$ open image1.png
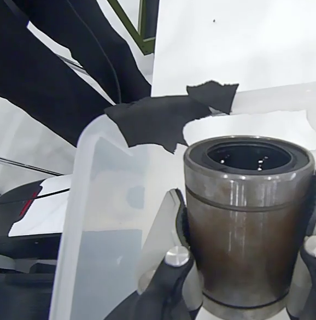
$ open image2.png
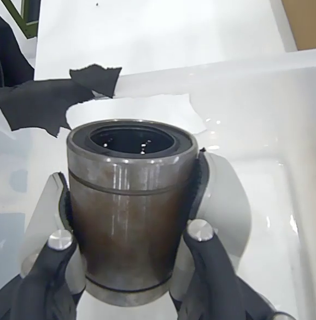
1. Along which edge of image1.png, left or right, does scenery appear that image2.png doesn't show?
left
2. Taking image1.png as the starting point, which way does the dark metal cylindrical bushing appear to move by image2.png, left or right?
left
